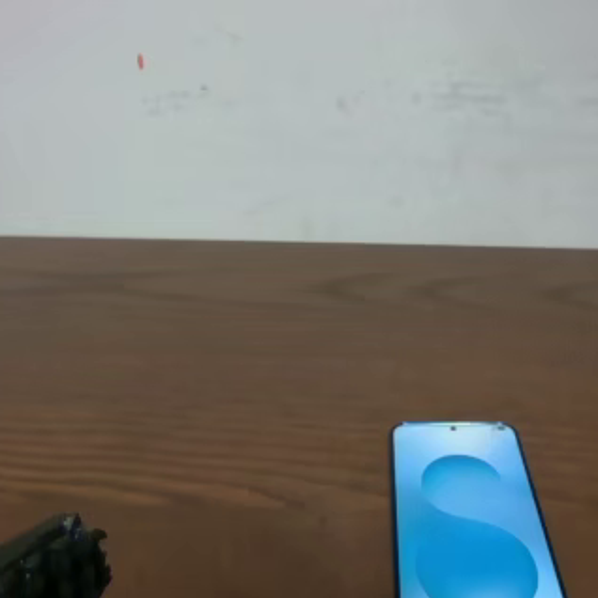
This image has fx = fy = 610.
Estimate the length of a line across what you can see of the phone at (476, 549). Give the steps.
Physical size ≈ 7.3 cm
Opposite edges: (395, 553), (549, 547)
Size in the image = sqrt((549 - 395)^2 + (553 - 547)^2) = 154 px
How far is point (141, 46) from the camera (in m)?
0.528
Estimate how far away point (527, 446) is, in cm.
36.2
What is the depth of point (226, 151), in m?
0.573
